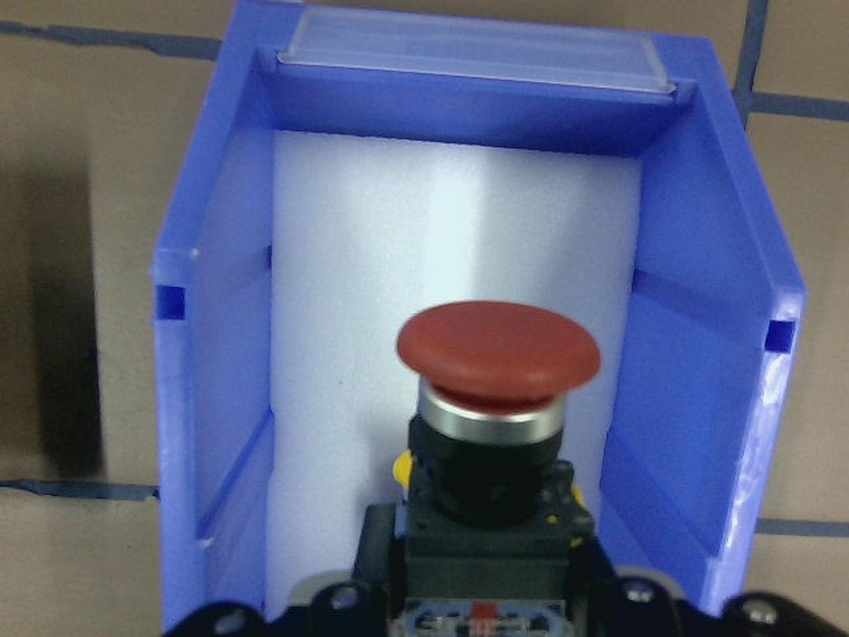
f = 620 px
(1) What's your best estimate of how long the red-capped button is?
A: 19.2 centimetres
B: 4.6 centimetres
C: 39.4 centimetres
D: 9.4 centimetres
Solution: B
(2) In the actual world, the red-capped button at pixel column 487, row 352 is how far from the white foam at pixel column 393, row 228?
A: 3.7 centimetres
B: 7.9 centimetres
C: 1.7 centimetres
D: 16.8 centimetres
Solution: D
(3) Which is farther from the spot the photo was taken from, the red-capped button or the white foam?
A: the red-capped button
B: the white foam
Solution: B
